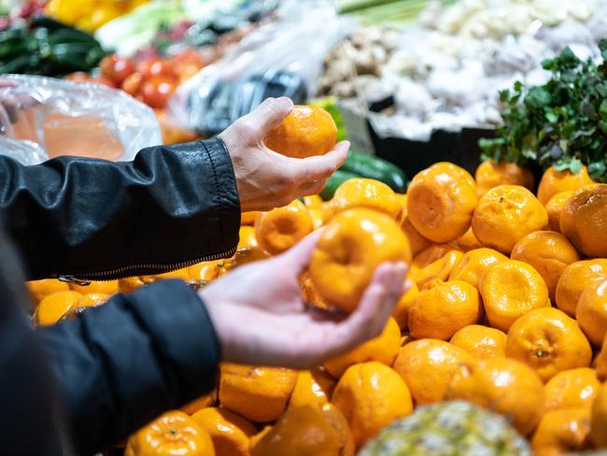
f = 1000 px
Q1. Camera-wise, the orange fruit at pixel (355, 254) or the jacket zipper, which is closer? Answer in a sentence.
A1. The orange fruit is closest.

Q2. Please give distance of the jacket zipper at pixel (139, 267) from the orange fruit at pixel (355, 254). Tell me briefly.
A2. Around 0.299 meters.

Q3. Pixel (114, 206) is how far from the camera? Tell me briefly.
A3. Maybe 0.879 meters.

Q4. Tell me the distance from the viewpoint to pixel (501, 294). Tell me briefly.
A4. Around 0.862 meters.

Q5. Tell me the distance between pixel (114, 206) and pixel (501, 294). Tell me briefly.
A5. Looks like 0.346 meters.

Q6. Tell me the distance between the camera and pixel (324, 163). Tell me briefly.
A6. Close to 0.925 meters.

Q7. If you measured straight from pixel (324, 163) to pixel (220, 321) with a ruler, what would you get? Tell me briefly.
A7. Close to 0.301 meters.

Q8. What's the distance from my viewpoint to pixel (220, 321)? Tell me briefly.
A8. Somewhere near 0.661 meters.

